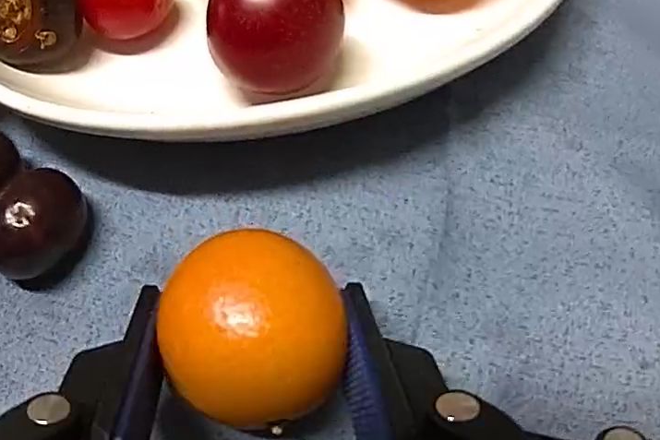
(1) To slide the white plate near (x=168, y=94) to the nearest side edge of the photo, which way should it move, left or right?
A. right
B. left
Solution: B. left
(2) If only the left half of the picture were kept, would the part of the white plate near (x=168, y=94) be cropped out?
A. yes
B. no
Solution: B. no
